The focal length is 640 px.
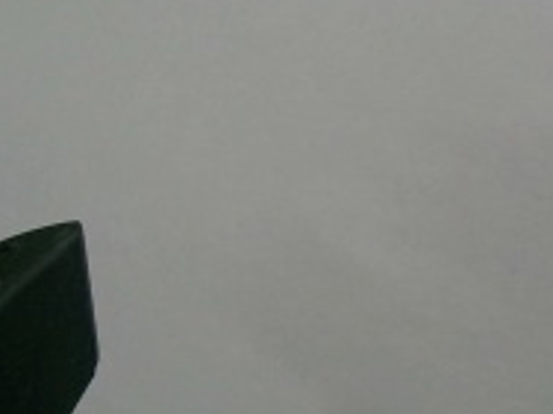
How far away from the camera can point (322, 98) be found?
27.2cm

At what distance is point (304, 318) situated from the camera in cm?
21.5

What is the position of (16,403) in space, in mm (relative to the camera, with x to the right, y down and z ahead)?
(-29, 22, 75)

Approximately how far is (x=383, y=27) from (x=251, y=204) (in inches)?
4.22

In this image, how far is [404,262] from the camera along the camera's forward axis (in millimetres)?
217

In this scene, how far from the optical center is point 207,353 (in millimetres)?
217

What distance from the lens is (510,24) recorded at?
27.0cm

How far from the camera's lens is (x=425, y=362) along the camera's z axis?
0.195 metres

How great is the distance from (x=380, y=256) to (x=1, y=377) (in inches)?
6.40

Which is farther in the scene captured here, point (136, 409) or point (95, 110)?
point (95, 110)

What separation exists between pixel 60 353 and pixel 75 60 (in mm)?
271

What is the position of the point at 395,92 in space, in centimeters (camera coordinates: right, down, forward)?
(5.0, -4.8, 26.4)

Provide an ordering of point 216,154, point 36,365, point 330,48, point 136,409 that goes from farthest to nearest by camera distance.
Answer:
point 330,48 → point 216,154 → point 136,409 → point 36,365

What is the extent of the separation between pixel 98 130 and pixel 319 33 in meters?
0.109

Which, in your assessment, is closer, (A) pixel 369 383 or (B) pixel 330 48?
(A) pixel 369 383

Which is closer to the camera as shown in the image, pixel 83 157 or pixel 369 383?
pixel 369 383

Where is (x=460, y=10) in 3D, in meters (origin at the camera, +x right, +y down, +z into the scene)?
(0.083, -0.089, 0.283)

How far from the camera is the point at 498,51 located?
0.263 metres

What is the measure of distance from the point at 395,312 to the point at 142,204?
0.372 ft

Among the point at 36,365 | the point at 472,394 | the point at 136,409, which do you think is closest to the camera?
the point at 36,365

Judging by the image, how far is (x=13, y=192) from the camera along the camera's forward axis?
28.5 centimetres

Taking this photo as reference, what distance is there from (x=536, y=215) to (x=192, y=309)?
0.125 meters

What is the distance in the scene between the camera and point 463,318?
200 mm
